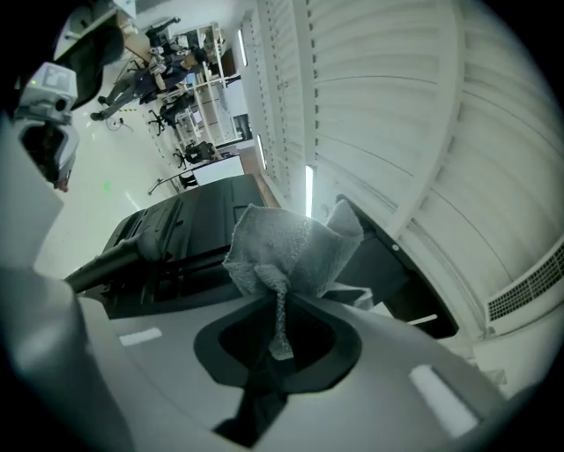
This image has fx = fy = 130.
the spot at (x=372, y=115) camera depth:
87.8 cm
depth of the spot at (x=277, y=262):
11.4 cm
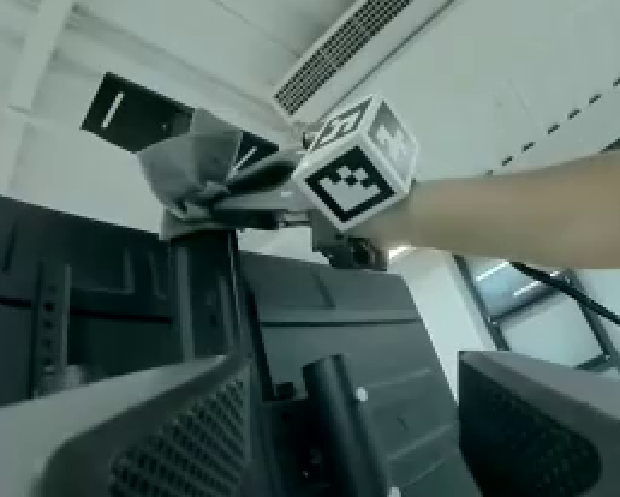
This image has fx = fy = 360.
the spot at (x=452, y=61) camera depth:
140.5 cm
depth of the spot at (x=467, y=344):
330.8 cm
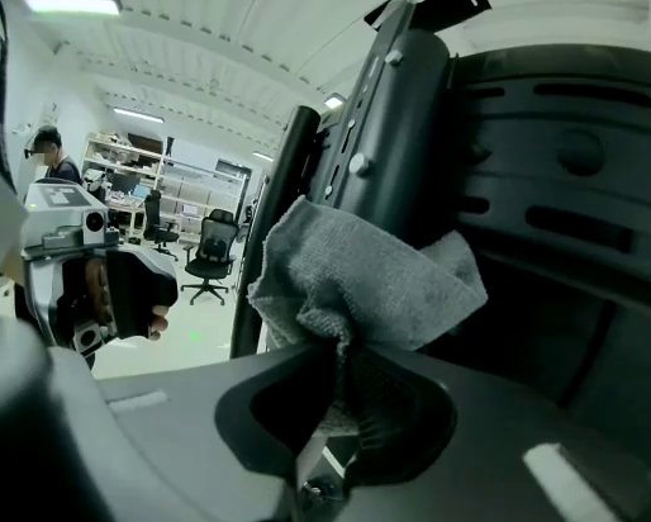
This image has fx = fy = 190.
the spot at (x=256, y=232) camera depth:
27.9 cm
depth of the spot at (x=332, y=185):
21.0 cm
